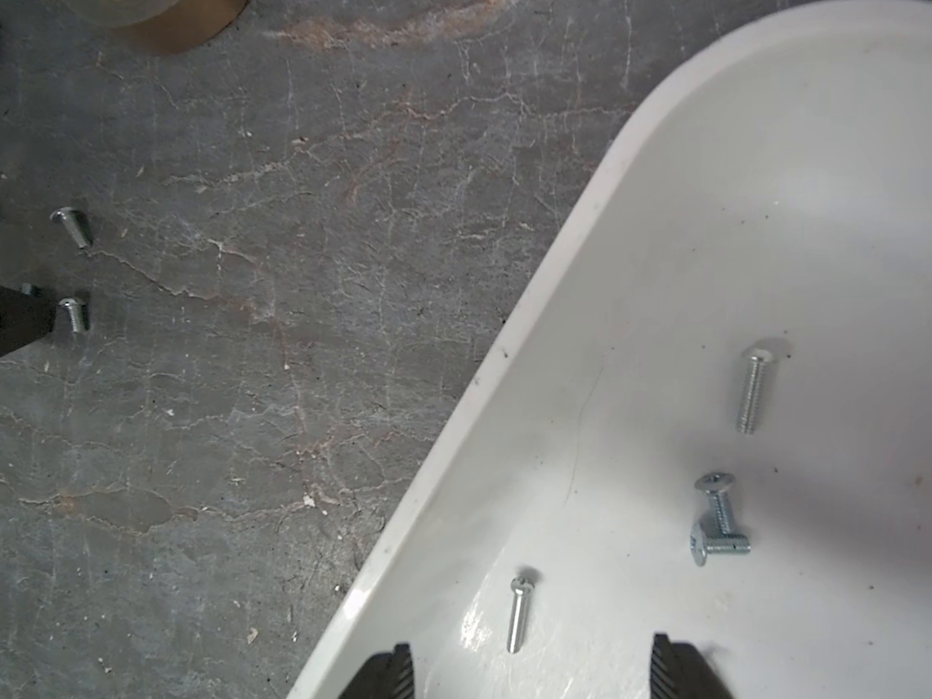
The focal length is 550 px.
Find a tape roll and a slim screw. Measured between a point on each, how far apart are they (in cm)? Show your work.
Tape roll: at (180, 6), depth ≈ 20.7 cm
Slim screw: at (518, 583), depth ≈ 17.7 cm
Gap in the image plane ≈ 23.1 cm
Depth gap = 20.7 - 17.7 = 3.0 cm
Straight-line distance = √(gap in the image plane² + depth gap²) = √(23.1² + 3.0²) = 23.3 cm
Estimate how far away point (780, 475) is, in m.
0.162
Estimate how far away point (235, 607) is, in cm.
21.2
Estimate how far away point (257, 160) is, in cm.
21.6
